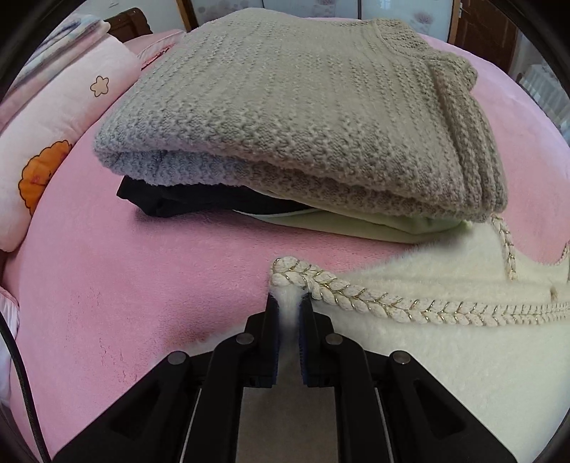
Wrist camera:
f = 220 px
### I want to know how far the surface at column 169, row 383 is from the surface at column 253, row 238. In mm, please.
approximately 90 mm

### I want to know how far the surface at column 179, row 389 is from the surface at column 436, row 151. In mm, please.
approximately 142 mm

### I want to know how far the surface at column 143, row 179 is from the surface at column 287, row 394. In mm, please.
approximately 145 mm

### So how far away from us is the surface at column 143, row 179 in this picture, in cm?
approximately 11.1 cm

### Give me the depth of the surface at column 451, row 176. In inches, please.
approximately 3.1 in

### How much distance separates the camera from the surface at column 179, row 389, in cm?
approximately 5.0 cm

